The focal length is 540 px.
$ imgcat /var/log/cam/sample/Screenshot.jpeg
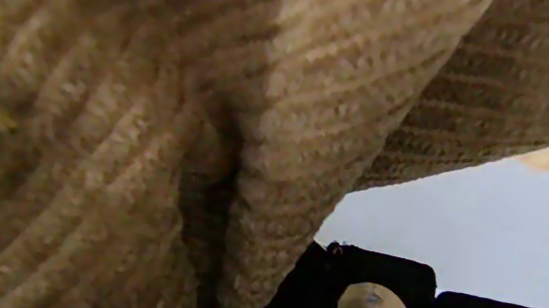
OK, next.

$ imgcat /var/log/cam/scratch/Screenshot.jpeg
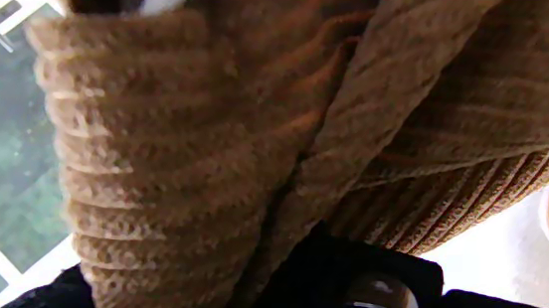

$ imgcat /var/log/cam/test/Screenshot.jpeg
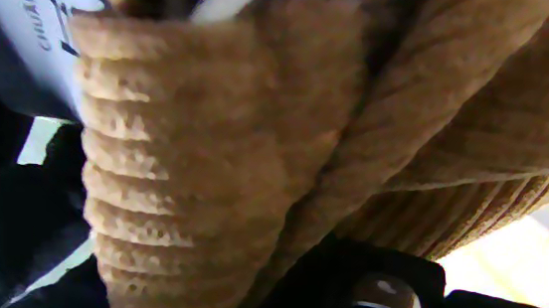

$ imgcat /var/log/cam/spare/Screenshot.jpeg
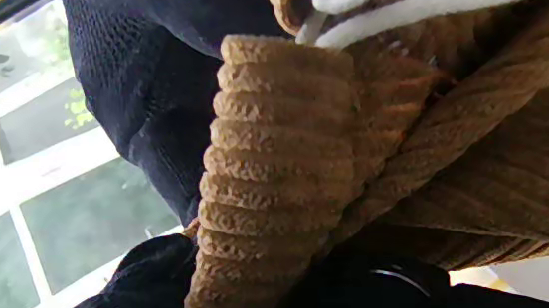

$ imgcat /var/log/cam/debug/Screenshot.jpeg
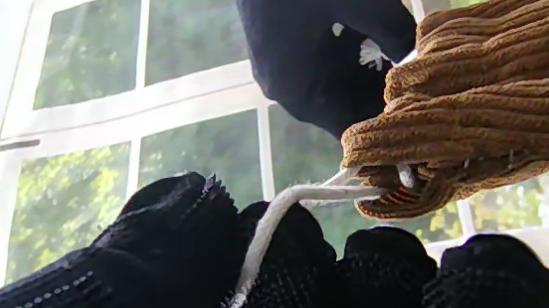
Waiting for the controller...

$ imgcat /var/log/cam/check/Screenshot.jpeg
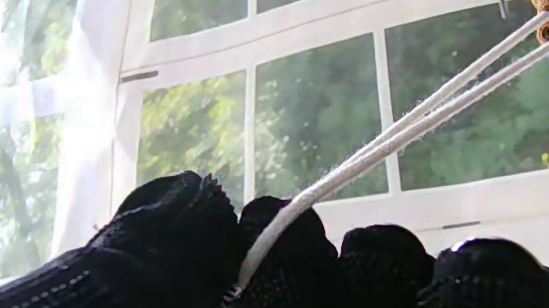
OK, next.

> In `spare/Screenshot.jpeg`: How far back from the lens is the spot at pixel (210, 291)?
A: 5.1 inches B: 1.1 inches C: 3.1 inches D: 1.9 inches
C
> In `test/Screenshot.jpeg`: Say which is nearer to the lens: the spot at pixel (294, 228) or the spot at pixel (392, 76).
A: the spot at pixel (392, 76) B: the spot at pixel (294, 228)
A
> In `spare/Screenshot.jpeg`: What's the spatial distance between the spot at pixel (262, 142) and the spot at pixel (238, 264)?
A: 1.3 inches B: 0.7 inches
B
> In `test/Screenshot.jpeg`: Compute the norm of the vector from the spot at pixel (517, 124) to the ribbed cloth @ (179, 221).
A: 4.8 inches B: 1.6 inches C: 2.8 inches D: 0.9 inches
C
